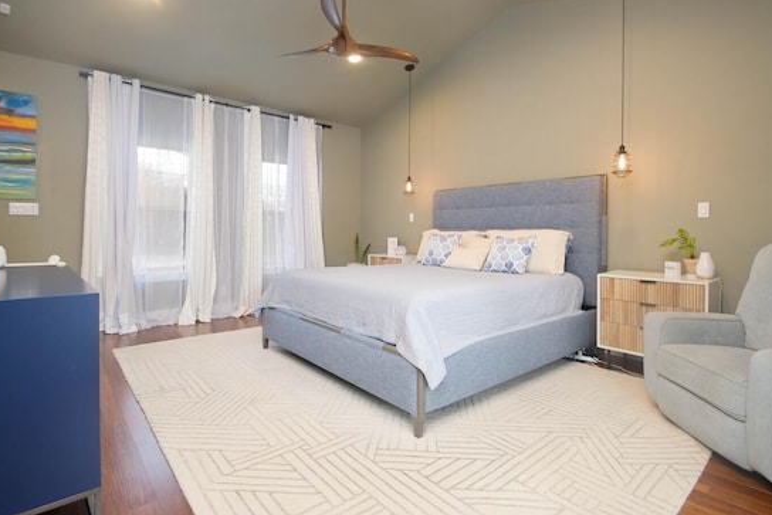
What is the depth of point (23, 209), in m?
3.91
